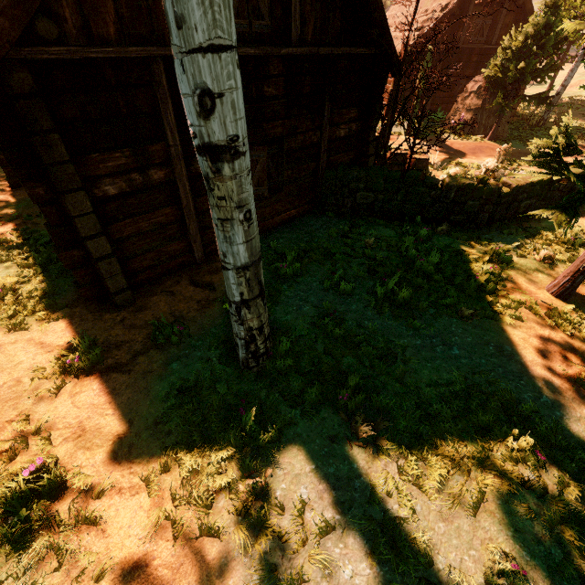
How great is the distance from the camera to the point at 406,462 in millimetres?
3504

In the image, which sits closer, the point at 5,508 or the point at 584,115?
the point at 5,508

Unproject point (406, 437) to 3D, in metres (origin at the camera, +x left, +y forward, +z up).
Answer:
(-1.46, 3.76, -1.86)

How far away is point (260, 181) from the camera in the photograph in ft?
22.1

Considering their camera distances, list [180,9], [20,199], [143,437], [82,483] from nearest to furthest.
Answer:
[180,9]
[82,483]
[143,437]
[20,199]

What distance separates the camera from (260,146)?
6.27m

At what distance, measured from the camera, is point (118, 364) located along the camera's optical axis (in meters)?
4.52

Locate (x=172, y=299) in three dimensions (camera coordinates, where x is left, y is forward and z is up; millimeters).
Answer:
(2326, 5660, -133)

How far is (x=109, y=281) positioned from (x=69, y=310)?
42.9 inches

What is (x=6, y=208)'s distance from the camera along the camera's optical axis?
8.44 metres

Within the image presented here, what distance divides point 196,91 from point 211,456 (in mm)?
3739

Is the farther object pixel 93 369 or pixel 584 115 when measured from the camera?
pixel 584 115

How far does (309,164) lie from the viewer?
763cm

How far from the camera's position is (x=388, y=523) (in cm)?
305

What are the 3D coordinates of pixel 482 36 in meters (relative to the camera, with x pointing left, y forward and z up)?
(-11.45, 17.66, 15.48)

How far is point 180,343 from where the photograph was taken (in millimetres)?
4852

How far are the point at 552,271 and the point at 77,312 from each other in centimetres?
998

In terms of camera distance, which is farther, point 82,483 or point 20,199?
point 20,199

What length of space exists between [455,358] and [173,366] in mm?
4471

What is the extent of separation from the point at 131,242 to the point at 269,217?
3.35m

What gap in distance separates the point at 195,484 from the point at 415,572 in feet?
7.82

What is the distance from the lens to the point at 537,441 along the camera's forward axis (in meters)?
3.74

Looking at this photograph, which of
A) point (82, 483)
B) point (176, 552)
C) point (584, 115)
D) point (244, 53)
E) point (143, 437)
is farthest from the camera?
point (584, 115)
